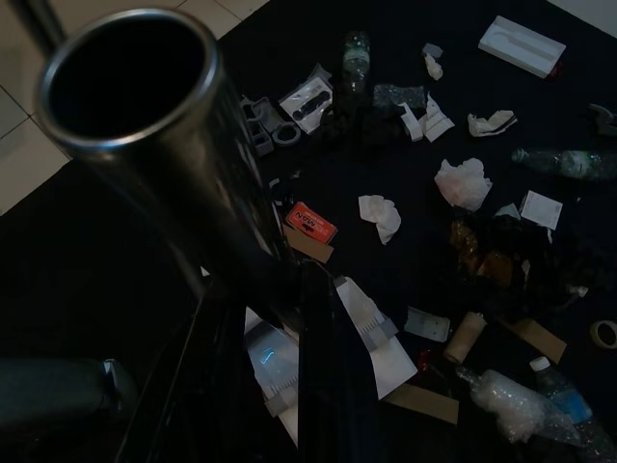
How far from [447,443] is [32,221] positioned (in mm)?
777

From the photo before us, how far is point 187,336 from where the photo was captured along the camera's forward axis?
0.249 feet

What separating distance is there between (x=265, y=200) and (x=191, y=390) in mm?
34

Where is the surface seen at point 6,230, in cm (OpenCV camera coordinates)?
(-54.6, 0.3, 69.8)

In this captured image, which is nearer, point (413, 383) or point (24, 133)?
point (413, 383)

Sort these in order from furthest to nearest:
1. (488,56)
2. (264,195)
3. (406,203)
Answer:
(488,56)
(406,203)
(264,195)

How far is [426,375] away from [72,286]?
1.932 ft

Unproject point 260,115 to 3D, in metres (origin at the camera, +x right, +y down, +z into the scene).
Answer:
(-0.091, -0.210, 0.725)

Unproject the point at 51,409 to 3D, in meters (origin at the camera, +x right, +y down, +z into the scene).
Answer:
(-0.203, 0.142, 0.305)

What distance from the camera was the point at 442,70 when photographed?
76.1 centimetres

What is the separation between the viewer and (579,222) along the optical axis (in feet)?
2.109

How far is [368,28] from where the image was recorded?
2.639 feet

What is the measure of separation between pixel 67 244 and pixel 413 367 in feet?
1.990

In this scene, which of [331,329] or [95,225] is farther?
[95,225]

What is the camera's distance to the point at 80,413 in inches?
13.15

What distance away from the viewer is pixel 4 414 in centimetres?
27.3

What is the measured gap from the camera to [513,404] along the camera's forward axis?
503 mm

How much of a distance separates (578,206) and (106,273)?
2.642 feet

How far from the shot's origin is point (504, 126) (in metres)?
0.703

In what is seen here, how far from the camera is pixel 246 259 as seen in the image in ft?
0.225

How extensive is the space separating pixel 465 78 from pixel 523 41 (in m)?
0.151

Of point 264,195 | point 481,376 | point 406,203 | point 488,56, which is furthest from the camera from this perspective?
point 488,56

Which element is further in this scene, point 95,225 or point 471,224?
point 95,225
